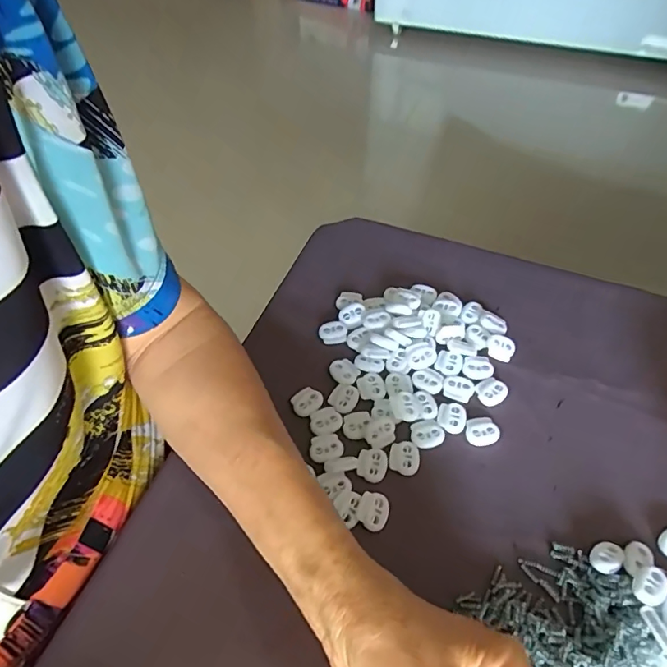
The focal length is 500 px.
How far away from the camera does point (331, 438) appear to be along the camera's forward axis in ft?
1.085

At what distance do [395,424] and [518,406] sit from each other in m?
0.090

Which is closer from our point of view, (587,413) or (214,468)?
(214,468)

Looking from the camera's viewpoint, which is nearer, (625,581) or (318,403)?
(625,581)

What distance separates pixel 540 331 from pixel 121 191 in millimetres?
310

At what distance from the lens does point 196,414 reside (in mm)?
294

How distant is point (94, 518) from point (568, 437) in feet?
1.016

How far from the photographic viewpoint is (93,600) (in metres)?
0.291

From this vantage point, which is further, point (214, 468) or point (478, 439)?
point (478, 439)

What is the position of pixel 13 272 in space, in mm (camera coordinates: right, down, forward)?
(-126, -24, 196)

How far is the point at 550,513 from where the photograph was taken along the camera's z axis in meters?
0.303

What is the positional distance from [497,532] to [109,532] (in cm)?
23.7

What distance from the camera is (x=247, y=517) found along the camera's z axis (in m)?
0.264

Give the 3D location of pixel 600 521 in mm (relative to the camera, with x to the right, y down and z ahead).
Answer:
(161, 114, 300)

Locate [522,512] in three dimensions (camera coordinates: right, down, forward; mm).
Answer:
(116, 110, 305)

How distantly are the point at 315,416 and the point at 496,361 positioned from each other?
0.468 ft

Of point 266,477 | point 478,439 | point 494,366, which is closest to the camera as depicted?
point 266,477

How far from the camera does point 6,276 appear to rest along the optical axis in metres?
0.194

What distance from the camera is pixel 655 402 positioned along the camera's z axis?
1.163ft

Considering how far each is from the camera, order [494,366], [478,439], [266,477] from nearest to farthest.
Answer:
[266,477]
[478,439]
[494,366]

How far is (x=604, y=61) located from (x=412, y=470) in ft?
7.256

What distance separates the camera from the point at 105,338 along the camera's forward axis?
0.895 feet

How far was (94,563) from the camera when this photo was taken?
0.300m
